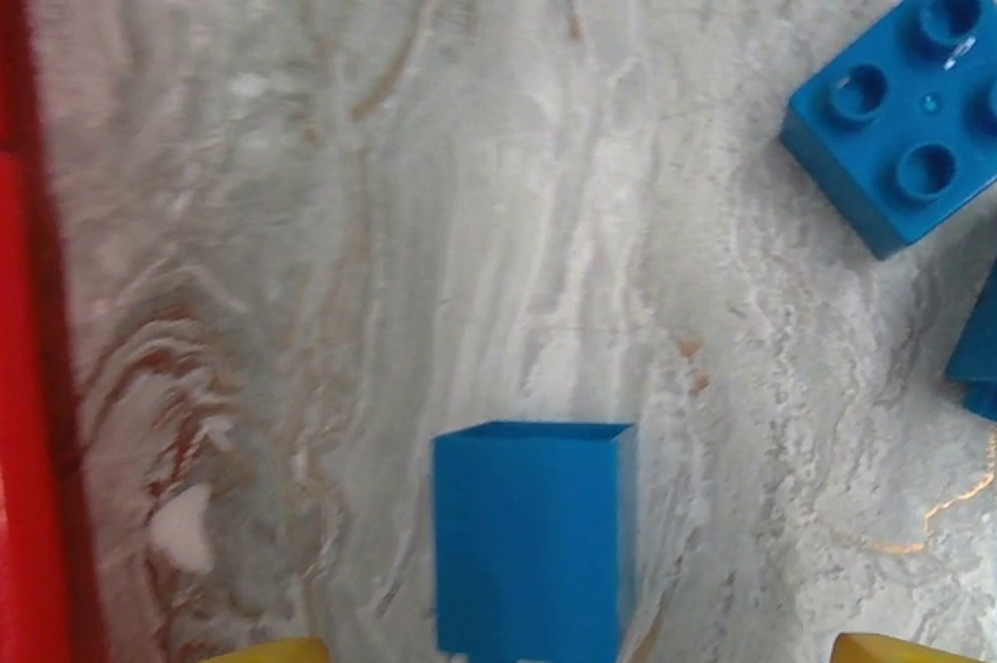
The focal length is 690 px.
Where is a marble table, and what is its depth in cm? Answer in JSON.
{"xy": [262, 262], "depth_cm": 15.5}
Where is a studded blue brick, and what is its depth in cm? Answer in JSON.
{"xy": [926, 109], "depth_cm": 10.6}
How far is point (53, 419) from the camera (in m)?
0.171
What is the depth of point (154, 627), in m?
0.170
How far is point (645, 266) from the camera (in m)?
0.137
